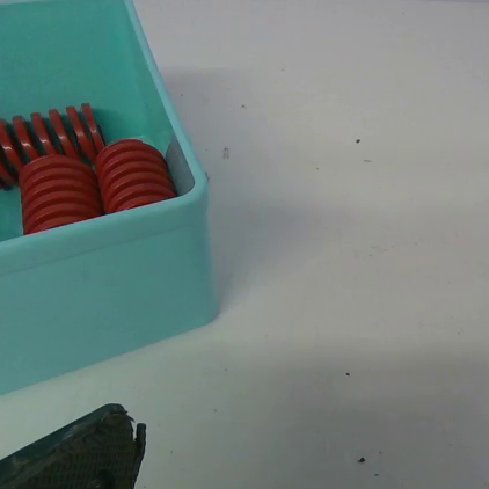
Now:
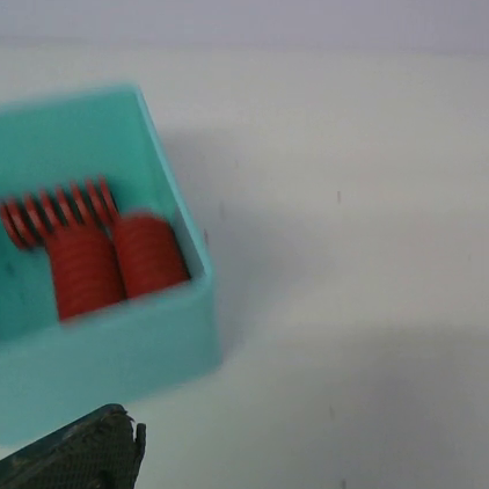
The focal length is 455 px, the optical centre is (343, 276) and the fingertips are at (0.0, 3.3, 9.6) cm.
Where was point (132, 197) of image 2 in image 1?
[124, 131]
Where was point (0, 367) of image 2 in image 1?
out of view
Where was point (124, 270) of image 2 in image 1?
[105, 195]
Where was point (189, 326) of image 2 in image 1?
[173, 250]
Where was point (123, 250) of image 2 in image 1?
[105, 175]
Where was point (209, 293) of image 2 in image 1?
[199, 205]
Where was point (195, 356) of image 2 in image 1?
[185, 300]
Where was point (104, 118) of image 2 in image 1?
[87, 28]
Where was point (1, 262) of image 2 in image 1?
out of view
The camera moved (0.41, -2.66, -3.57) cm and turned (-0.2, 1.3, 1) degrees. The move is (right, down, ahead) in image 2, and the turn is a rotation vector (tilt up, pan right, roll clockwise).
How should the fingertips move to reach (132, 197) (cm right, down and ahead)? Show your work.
Same point in image 1: (124, 131)
Lens distortion: small
Without the rotation = (124, 131) rotated by (0.2, -1.3, -1) degrees = (108, 132)
Disparity in y = 132 - 197 = -65 px
Pixels from centre = 132 - 276 = -144 px
Depth = (focal length * move down - pixels from centre * move ahead) / disparity = (455 * (-2.66) - (-144) * (-3.57)) / (-65) = (-1210.3 - 514.08) / (-65) = -1724.38 / (-65) = 26.5 cm
Right of the camera = (x - centre x) * depth / focal length = (132 - 343) * 26.5 / 455 = -12.3 cm
Down from the camera = (y - centre y) * depth / focal length = (197 - 276) * 26.5 / 455 = -4.6 cm
From the fingertips = (right, down, depth) - fingertips = (-12.3, -4.6, 26.5) - (0.0, 3.3, 9.6) = (-12.3, -7.9, 16.9) cm
Between the fingers? no
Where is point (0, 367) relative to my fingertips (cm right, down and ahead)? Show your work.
Same point in image 1: out of view, so can't triangulate
Depth ~ 13.6 cm
Right of the camera ~ -10.4 cm
Down from the camera ~ 2.8 cm
From the fingertips = (right, down, depth) - fingertips = (-10.4, 2.8, 13.6) - (0.0, 3.3, 9.6) = (-10.4, -0.5, 4.0) cm
Between the fingers? no
